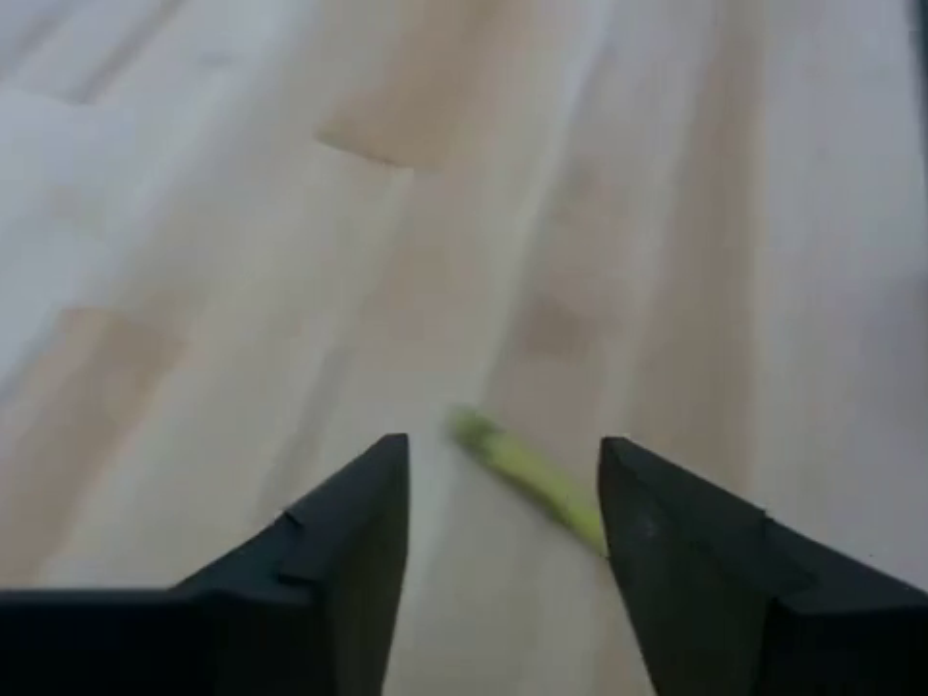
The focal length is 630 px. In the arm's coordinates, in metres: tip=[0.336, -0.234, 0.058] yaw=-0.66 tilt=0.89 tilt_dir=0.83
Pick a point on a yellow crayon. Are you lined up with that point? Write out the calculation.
Yellow crayon: at (526, 484)
Going straight down, the gripper lands at: (467, 548)
Gap right in the picture ~ 0.017 m
Gap up in the picture ~ 0.018 m
Picture right, in the arm's axes = (cos(yaw), sin(yaw)) = (cos(-0.66), sin(-0.66)) = (0.790, -0.613)
Picture up, in the arm's axes = (-sin(yaw), cos(yaw)) = (0.613, 0.790)
Move = gap right * picture right + gap up * picture up = 0.017 * (0.790, -0.613) + 0.018 * (0.613, 0.790) = (0.024, 0.004) m
New position = tip + move = (0.336, -0.234) + (0.024, 0.004) = (0.360, -0.230) m
Distance to move = sqrt(0.024**2 + 0.004**2) = 0.024 m
Lined up (within 0.02 m)? 0.024 >= 0.02, so no
